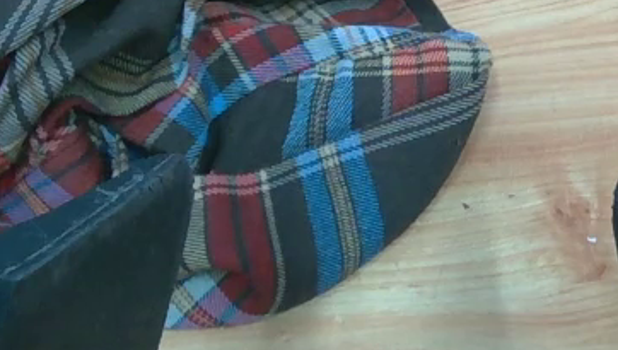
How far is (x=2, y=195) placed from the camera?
0.207m

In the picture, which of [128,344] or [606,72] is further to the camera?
[606,72]

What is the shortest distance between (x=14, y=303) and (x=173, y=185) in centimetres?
5.7

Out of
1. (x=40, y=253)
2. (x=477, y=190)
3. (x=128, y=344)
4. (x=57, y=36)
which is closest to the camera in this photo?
(x=40, y=253)

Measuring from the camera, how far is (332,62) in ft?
0.712

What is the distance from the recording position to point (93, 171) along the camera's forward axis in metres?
0.210

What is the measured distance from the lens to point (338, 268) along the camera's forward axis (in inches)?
8.38

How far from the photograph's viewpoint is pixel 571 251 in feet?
0.687

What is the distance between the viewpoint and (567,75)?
0.231 m

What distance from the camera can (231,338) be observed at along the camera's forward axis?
21.9 cm

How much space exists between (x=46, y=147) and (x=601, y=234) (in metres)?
0.156

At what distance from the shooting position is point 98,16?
199 millimetres

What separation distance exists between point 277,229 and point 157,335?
72mm

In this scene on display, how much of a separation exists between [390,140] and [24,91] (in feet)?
0.314

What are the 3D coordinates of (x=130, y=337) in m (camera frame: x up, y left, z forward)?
(-0.026, 0.028, 0.128)

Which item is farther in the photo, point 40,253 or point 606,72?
point 606,72

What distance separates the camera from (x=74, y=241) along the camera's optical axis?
106mm

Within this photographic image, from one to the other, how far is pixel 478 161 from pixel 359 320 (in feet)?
0.196

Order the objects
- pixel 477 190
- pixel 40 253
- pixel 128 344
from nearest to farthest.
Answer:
pixel 40 253 < pixel 128 344 < pixel 477 190

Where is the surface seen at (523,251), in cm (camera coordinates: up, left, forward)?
(-2.2, -6.3, 21.2)

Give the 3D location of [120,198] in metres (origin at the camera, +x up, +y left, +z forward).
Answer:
(-0.003, 0.030, 0.124)

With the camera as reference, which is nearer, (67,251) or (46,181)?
(67,251)
